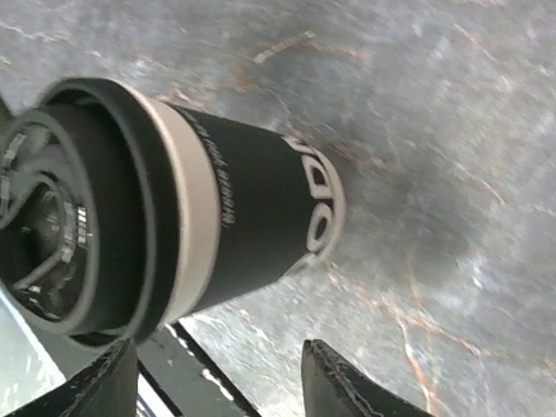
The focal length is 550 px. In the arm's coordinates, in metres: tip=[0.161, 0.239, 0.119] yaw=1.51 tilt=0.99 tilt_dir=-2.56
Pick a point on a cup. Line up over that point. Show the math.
Cup: at (161, 207)
Going straight down, the gripper lands at: (400, 299)
Gap right in the image ≈ -0.015 m
Gap up in the image ≈ 0.038 m
Image right, in the arm's axes = (cos(yaw), sin(yaw)) = (cos(1.51), sin(1.51)) = (0.061, 0.998)
Image up, in the arm's axes = (-sin(yaw), cos(yaw)) = (-0.998, 0.061)
Move = gap right * image right + gap up * image up = -0.015 * (0.061, 0.998) + 0.038 * (-0.998, 0.061) = (-0.039, -0.013) m
Goal = tip + move = (0.161, 0.239) + (-0.039, -0.013) = (0.122, 0.226) m
Length of the move = sqrt((-0.039)^2 + (-0.013)^2) = 0.041 m
Already lined up (within 0.02 m)? 0.041 >= 0.02, so no
